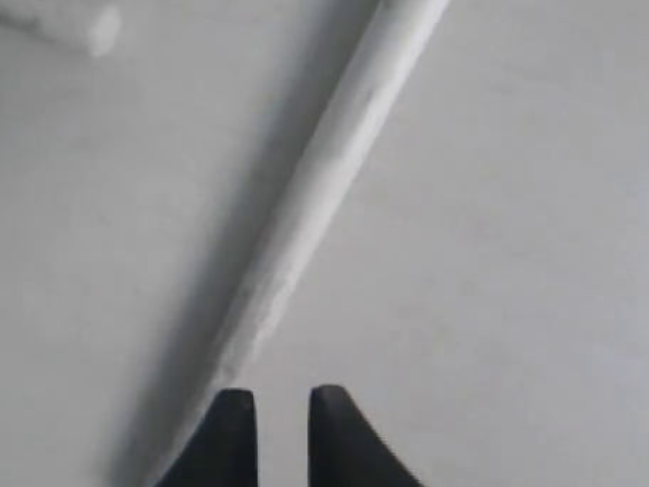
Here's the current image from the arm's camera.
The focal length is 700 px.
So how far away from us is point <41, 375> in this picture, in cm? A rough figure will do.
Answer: The depth is 20 cm.
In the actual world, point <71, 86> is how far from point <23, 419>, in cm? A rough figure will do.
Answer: My estimate is 10 cm.
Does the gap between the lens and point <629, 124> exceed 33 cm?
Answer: No
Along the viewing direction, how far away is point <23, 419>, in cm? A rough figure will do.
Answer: 21 cm, roughly.
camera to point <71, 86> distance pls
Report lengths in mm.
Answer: It's about 175 mm away.
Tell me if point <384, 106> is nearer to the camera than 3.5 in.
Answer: No
